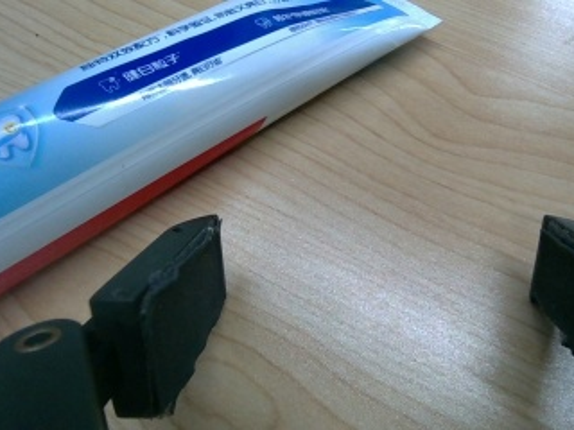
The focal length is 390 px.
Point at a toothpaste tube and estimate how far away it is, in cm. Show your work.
Pixel: (81, 147)
Opposite edges: (126, 45), (201, 166)
Apparent size = sqrt((201 - 126)**2 + (166 - 45)**2) = 142 px
Actual size ~ 3.7 cm
Depth = focal length * actual size / apparent size = 390 * 3.7 / 142 = 10.2 cm
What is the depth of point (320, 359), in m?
0.10
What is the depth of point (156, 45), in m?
0.11
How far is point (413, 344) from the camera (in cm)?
9.8
